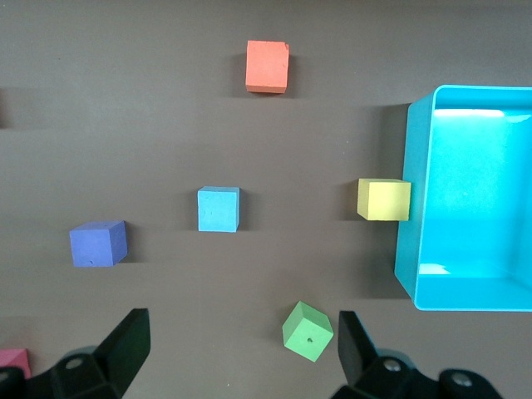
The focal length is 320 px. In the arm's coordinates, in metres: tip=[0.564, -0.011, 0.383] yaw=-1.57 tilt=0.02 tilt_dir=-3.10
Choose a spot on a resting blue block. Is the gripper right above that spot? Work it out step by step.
Resting blue block: pixel (98, 244)
Spot straight below the gripper: (259, 204)
Error right in the picture ~ -0.250 m
Error up in the picture ~ -0.050 m
Picture right, in the arm's axes = (cos(yaw), sin(yaw)) = (cos(-1.57), sin(-1.57)) = (0.001, -1.000)
Picture up, in the arm's axes = (-sin(yaw), cos(yaw)) = (1.000, 0.001)
Move = error right * picture right + error up * picture up = -0.250 * (0.001, -1.000) + (-0.050) * (1.000, 0.001) = (-0.050, 0.250) m
Goal = tip + move = (0.564, -0.011) + (-0.050, 0.250) = (0.514, 0.239) m
Distance to move = sqrt((-0.050)**2 + 0.250**2) = 0.255 m
Lined up (within 0.02 m)? 0.255 >= 0.02, so no
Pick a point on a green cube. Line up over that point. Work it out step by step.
Green cube: pixel (307, 330)
Spot straight below the gripper: (259, 204)
Error right in the picture ~ 0.077 m
Error up in the picture ~ -0.203 m
Picture right, in the arm's axes = (cos(yaw), sin(yaw)) = (cos(-1.57), sin(-1.57)) = (0.001, -1.000)
Picture up, in the arm's axes = (-sin(yaw), cos(yaw)) = (1.000, 0.001)
Move = error right * picture right + error up * picture up = 0.077 * (0.001, -1.000) + (-0.203) * (1.000, 0.001) = (-0.203, -0.077) m
Goal = tip + move = (0.564, -0.011) + (-0.203, -0.077) = (0.361, -0.088) m
Distance to move = sqrt((-0.203)**2 + (-0.077)**2) = 0.217 m
Lined up to begin with (within 0.02 m)? 0.217 >= 0.02, so no
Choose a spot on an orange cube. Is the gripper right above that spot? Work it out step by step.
Orange cube: pixel (267, 66)
Spot straight below the gripper: (259, 204)
Error right in the picture ~ 0.016 m
Error up in the picture ~ 0.208 m
Picture right, in the arm's axes = (cos(yaw), sin(yaw)) = (cos(-1.57), sin(-1.57)) = (0.001, -1.000)
Picture up, in the arm's axes = (-sin(yaw), cos(yaw)) = (1.000, 0.001)
Move = error right * picture right + error up * picture up = 0.016 * (0.001, -1.000) + 0.208 * (1.000, 0.001) = (0.208, -0.016) m
Goal = tip + move = (0.564, -0.011) + (0.208, -0.016) = (0.772, -0.027) m
Distance to move = sqrt(0.208**2 + (-0.016)**2) = 0.209 m
Lined up (within 0.02 m)? 0.209 >= 0.02, so no
